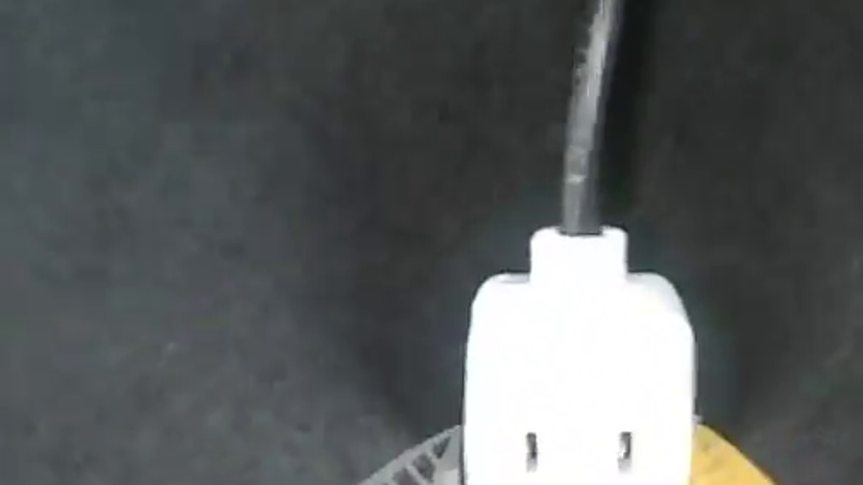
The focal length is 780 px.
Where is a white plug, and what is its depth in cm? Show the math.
Position in the image: (579, 384)
Edges: (464, 426), (692, 426)
Size in pixels = 692 - 464 = 228 px
True size ≈ 3.2 cm
Distance from the camera = focal length · true size / size in pixels = 780 · 3.2 / 228 = 10.9 cm
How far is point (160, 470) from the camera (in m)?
0.13
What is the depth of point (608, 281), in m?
0.10
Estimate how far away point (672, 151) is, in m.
0.11
